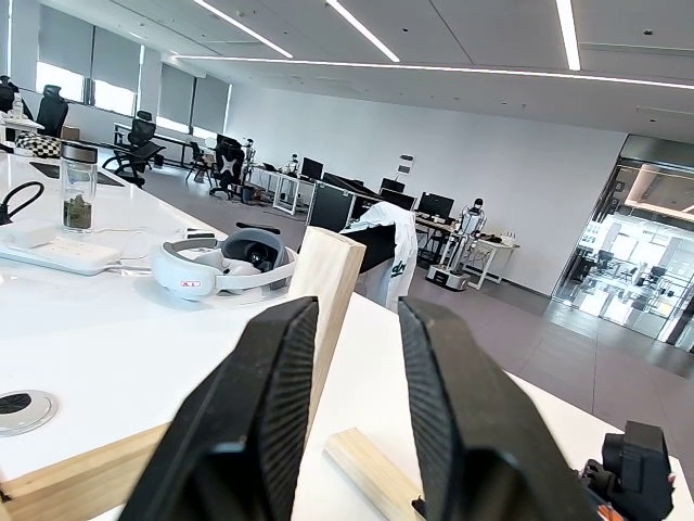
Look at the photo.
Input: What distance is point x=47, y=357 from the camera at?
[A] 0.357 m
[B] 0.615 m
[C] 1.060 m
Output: [A] 0.357 m
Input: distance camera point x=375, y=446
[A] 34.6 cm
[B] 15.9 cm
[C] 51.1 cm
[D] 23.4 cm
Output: [A] 34.6 cm
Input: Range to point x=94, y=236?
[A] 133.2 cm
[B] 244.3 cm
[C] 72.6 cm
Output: [C] 72.6 cm
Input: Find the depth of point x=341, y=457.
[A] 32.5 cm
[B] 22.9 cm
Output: [A] 32.5 cm
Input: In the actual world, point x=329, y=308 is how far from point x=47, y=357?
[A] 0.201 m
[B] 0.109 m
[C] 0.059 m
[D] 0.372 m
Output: [D] 0.372 m
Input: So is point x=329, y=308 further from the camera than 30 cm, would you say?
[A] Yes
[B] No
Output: [B] No
